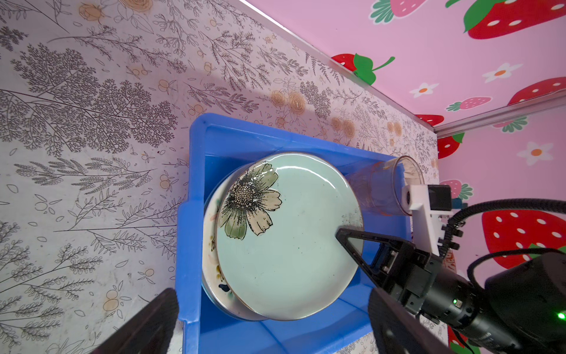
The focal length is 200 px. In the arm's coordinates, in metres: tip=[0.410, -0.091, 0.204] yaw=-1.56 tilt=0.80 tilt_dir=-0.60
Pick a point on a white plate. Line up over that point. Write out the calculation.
White plate: pixel (210, 242)
Where the gripper would land: (204, 255)
Offset right in the image ≈ 0.006 m
Offset up in the image ≈ 0.011 m
Image right, in the arm's axes = (cos(yaw), sin(yaw)) = (cos(-1.56), sin(-1.56)) = (0.011, -1.000)
Image up, in the arm's axes = (-sin(yaw), cos(yaw)) = (1.000, 0.011)
Move = offset right · image right + offset up · image up = 0.006 · (0.011, -1.000) + 0.011 · (1.000, 0.011) = (0.011, -0.006) m
Goal = tip + move = (0.410, -0.091) + (0.011, -0.006) = (0.421, -0.097) m
Length of the move = √(0.011² + (-0.006)²) = 0.013 m
Already lined up (within 0.02 m)? 0.013 < 0.02, so yes
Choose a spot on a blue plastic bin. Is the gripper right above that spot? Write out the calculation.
Blue plastic bin: pixel (187, 221)
Where the gripper would land: (204, 255)
Offset right in the image ≈ -0.027 m
Offset up in the image ≈ 0.034 m
Image right, in the arm's axes = (cos(yaw), sin(yaw)) = (cos(-1.56), sin(-1.56)) = (0.011, -1.000)
Image up, in the arm's axes = (-sin(yaw), cos(yaw)) = (1.000, 0.011)
Move = offset right · image right + offset up · image up = -0.027 · (0.011, -1.000) + 0.034 · (1.000, 0.011) = (0.034, 0.027) m
Goal = tip + move = (0.410, -0.091) + (0.034, 0.027) = (0.444, -0.064) m
Length of the move = √(0.034² + 0.027²) = 0.043 m
Lined up (within 0.02 m)? 0.043 ≥ 0.02, so no
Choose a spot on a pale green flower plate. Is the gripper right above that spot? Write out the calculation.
Pale green flower plate: pixel (288, 245)
Where the gripper would land: (204, 255)
Offset right in the image ≈ 0.109 m
Offset up in the image ≈ 0.002 m
Image right, in the arm's axes = (cos(yaw), sin(yaw)) = (cos(-1.56), sin(-1.56)) = (0.011, -1.000)
Image up, in the arm's axes = (-sin(yaw), cos(yaw)) = (1.000, 0.011)
Move = offset right · image right + offset up · image up = 0.109 · (0.011, -1.000) + 0.002 · (1.000, 0.011) = (0.003, -0.109) m
Goal = tip + move = (0.410, -0.091) + (0.003, -0.109) = (0.413, -0.200) m
Length of the move = √(0.003² + (-0.109)²) = 0.109 m
Lined up (within 0.02 m)? 0.109 ≥ 0.02, so no
